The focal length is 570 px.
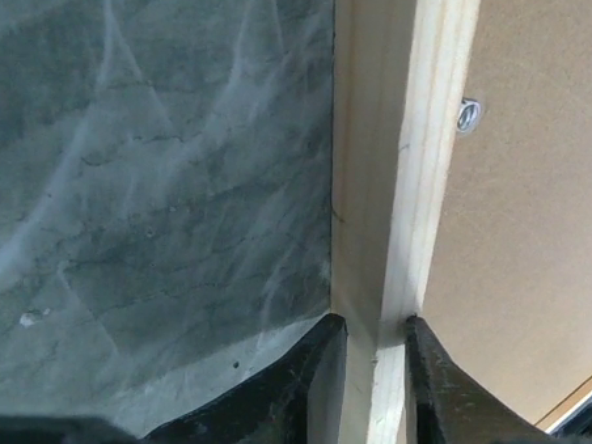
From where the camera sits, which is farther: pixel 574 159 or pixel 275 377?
pixel 574 159

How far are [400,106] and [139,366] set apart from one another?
7.8cm

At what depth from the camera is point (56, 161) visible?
91mm

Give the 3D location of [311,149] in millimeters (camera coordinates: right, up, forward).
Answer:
(4, 14, 117)

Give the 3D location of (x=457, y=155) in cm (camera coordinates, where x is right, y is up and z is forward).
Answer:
(3.8, 1.6, 13.0)

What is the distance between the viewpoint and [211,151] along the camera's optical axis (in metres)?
0.104

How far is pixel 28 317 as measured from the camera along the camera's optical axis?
0.104m

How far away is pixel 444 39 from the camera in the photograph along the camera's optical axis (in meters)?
0.088

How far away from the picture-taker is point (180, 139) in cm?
9.9

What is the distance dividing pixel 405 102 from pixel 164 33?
38 mm

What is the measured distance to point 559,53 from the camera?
12.9 cm

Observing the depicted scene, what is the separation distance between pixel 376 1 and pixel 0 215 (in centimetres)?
6.5

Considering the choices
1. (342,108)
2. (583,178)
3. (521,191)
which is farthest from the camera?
(583,178)

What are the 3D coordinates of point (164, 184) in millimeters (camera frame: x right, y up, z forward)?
(-22, 6, 103)

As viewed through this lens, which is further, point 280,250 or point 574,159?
point 574,159

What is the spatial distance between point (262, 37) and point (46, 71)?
32mm

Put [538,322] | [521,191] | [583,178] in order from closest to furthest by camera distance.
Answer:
1. [521,191]
2. [583,178]
3. [538,322]

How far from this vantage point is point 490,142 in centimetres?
13.4

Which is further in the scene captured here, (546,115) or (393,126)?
(546,115)

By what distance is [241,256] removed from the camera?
124 millimetres

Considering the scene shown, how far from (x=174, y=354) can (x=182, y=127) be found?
0.184 ft

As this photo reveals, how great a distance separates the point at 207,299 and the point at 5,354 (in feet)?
0.123

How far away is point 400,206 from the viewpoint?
10.9 cm
